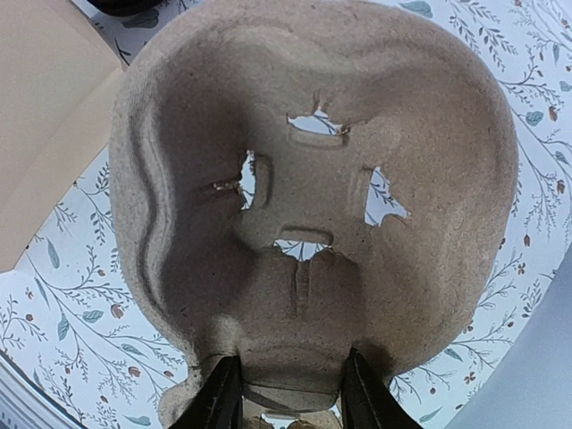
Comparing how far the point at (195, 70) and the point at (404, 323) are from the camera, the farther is the point at (404, 323).
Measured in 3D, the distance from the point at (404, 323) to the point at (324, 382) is 31 mm.
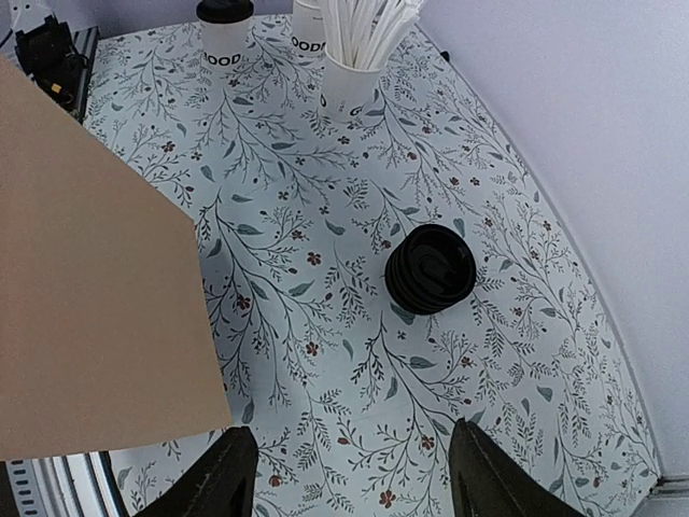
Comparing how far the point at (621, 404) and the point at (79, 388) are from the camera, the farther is the point at (621, 404).
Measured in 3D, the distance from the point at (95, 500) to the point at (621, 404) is 702 mm.
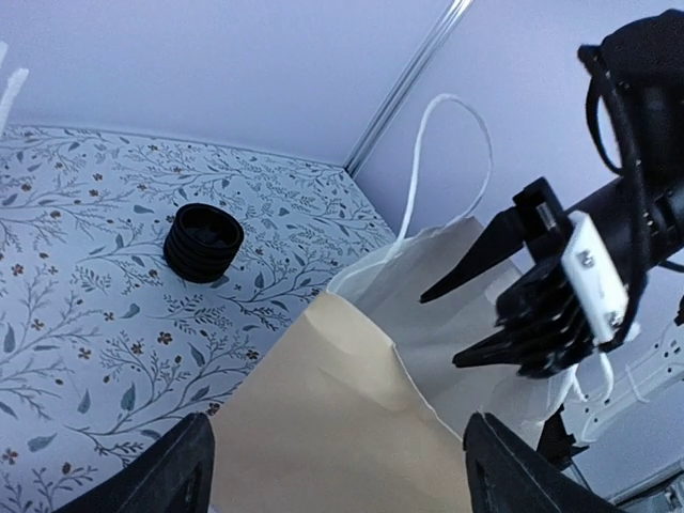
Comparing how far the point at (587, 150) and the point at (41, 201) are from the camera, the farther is the point at (587, 150).
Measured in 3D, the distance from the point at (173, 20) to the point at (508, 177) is 693 mm.
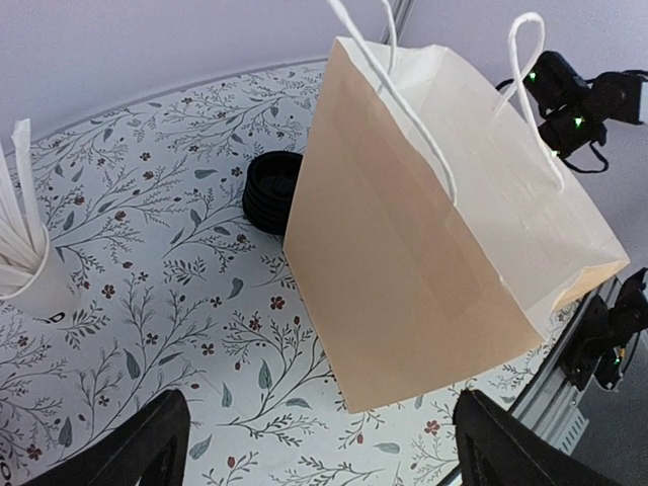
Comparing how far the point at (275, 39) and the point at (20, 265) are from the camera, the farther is the point at (275, 39).
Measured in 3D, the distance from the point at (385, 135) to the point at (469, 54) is 649 mm.
